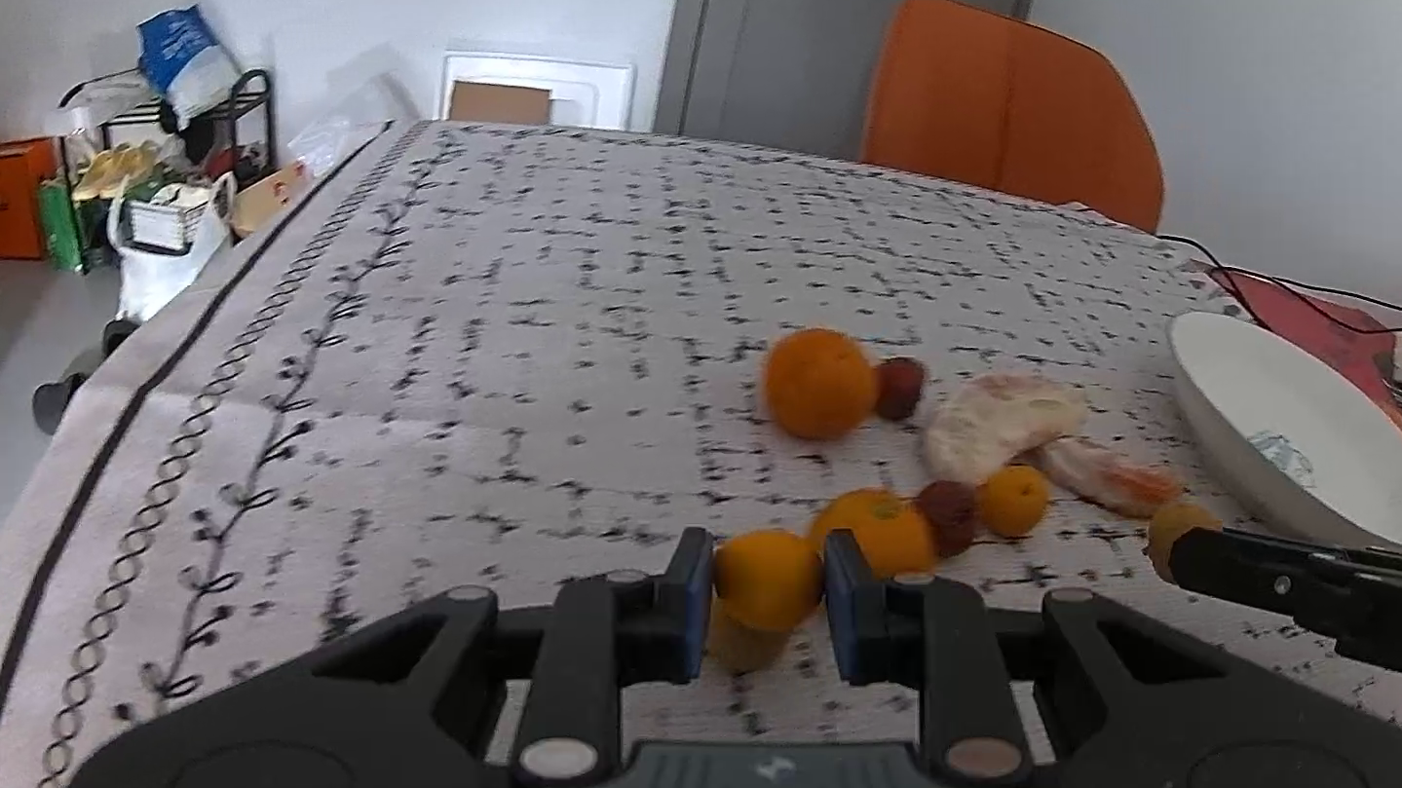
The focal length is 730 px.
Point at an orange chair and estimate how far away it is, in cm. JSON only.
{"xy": [1014, 115], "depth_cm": 86.9}
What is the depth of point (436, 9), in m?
1.406
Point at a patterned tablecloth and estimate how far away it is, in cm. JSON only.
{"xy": [488, 329], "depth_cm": 27.8}
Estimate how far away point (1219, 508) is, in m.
0.291
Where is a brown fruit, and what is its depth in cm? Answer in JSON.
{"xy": [741, 648], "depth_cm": 17.6}
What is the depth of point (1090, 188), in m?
0.892
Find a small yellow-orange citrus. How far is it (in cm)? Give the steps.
Pixel: (771, 587)
Edge pixels: (767, 530), (767, 634)
Size in pixels = 634 - 530 = 104 px
Physical size ≈ 2.0 cm
Depth = focal length × physical size / size in pixels = 730 × 2.0 / 104 = 14.0 cm
